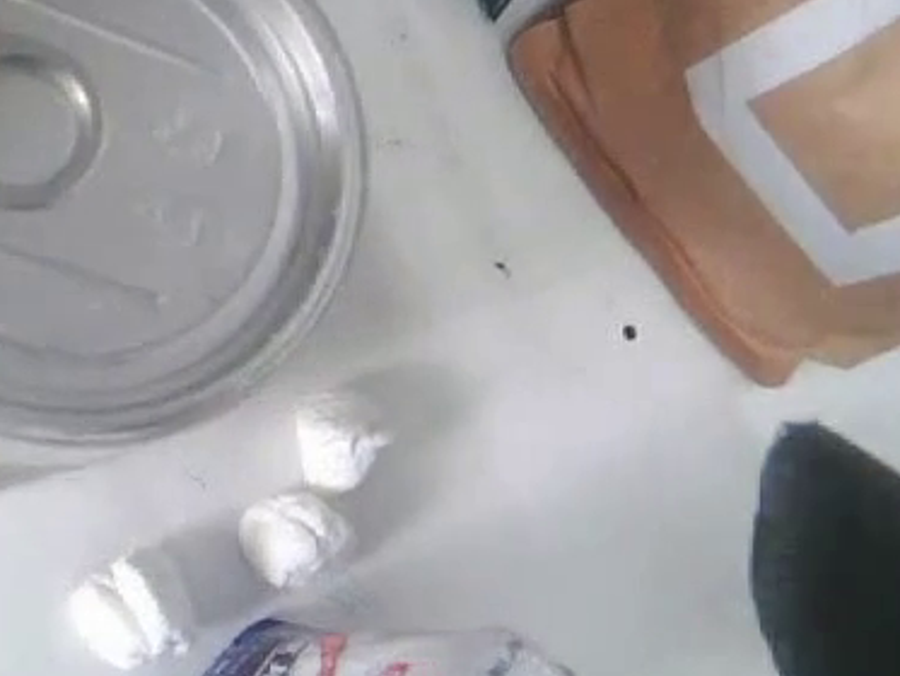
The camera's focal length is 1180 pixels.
[request] Along the approach direction, how far must the gripper still advance to reach the white scrap at 297,537? A rough figure will do.
[reply] 11 cm
[request] Is the gripper more to the left than the brown paper bag at 823,102 is? Write 1 for yes and 0 for no.
[reply] 1
[request] Moving forward 8 cm along where it's aimed, does the hand stay short of the brown paper bag at 823,102? Write 1 for yes and 0 for no.
[reply] 1
